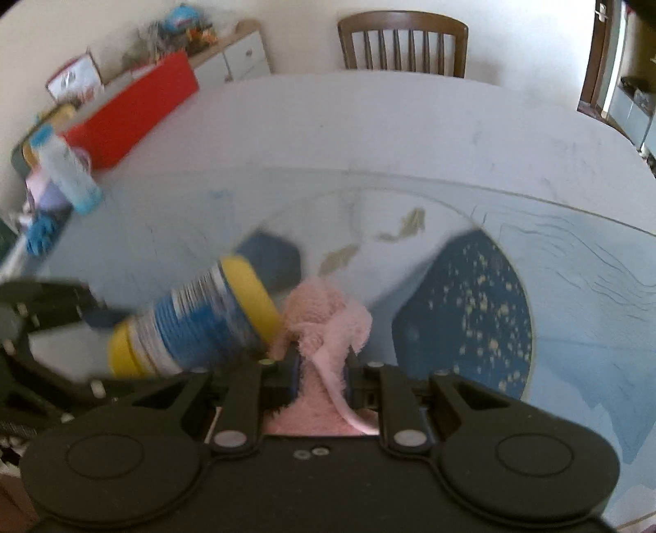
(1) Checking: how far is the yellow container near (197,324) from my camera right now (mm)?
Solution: 149 mm
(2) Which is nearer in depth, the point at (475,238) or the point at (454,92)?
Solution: The point at (475,238)
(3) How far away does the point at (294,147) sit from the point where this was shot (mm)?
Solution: 330 mm
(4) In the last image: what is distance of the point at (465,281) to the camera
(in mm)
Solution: 207 mm
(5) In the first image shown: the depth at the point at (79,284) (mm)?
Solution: 180 mm
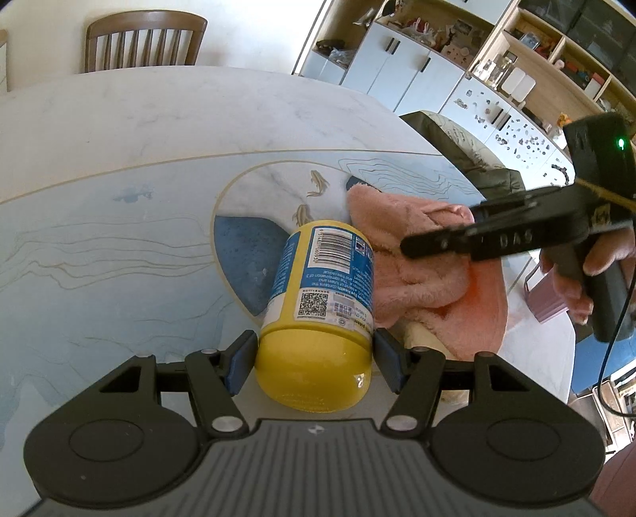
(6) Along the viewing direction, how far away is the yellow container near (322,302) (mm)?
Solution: 140 mm
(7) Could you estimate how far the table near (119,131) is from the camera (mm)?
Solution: 255 mm
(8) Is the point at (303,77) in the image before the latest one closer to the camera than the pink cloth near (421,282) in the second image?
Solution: No
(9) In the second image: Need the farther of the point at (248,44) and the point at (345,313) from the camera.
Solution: The point at (248,44)
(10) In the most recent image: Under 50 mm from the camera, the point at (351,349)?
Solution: No
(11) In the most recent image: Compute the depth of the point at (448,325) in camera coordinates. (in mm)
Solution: 184 mm
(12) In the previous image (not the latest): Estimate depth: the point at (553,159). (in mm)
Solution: 266 mm
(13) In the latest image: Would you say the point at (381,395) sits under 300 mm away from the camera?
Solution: Yes
